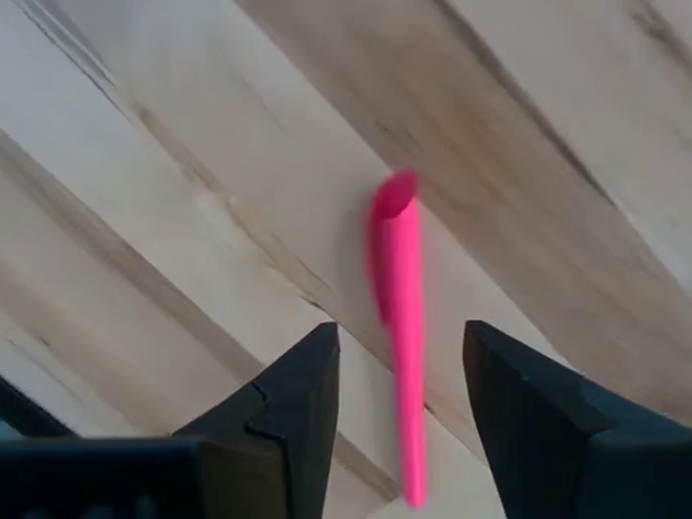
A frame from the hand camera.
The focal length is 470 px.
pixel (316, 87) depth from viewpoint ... 5.4 inches
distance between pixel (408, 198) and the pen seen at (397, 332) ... 1.9 inches
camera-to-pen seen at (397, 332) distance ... 6.5 inches
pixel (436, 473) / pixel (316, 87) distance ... 6.3 inches
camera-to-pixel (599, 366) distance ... 6.5 inches
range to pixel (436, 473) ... 7.7 inches
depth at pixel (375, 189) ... 5.8 inches
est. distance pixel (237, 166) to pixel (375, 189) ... 1.8 inches
